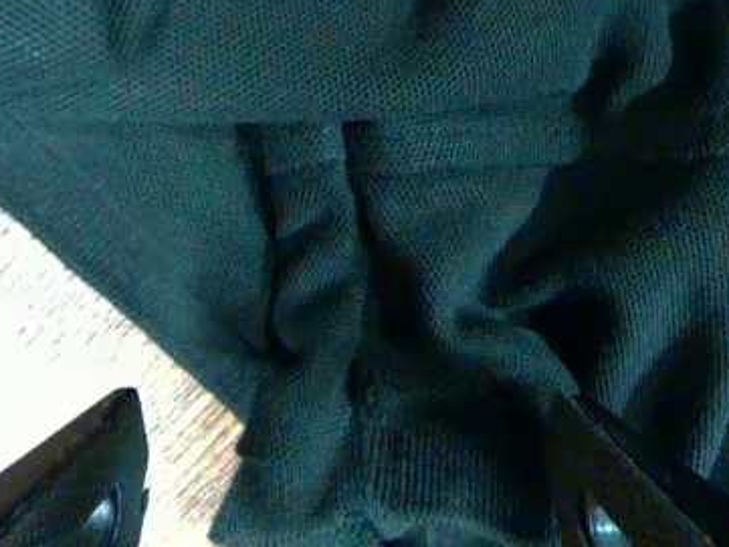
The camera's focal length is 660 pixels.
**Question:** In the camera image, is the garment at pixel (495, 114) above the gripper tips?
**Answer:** yes

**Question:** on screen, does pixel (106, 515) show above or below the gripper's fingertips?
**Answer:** below

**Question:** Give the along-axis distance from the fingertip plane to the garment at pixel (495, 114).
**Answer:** 2.8cm

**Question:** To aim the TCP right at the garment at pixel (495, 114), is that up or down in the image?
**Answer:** up

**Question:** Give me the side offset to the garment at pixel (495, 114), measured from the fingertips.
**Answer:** right: 2.1cm

